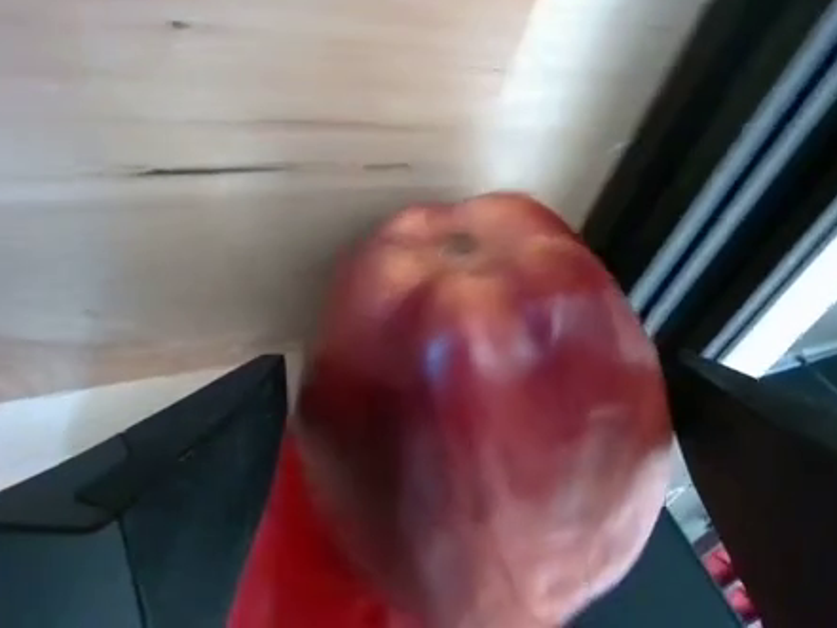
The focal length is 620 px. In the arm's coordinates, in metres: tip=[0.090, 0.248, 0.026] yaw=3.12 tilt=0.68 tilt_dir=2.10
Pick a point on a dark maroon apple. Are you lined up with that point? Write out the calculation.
Dark maroon apple: at (484, 418)
Spot straight below the gripper: (494, 393)
Error right in the picture ≈ -0.008 m
Error up in the picture ≈ 0.018 m, after correcting for the viewing angle (in raw pixels, the point is below the landing spot)
Picture right, in the arm's axes = (cos(yaw), sin(yaw)) = (cos(3.12), sin(3.12)) = (-1.000, 0.022)
Picture up, in the arm's axes = (-sin(yaw), cos(yaw)) = (-0.022, -1.000)
Move = error right * picture right + error up * picture up = -0.008 * (-1.000, 0.022) + 0.018 * (-0.022, -1.000) = (0.008, -0.018) m
Goal = tip + move = (0.090, 0.248) + (0.008, -0.018) = (0.098, 0.230) m
Distance to move = sqrt(0.008^2 + (-0.018)^2) = 0.01970 m
Lined up (within 0.02 m)? 0.01970 < 0.02, so yes
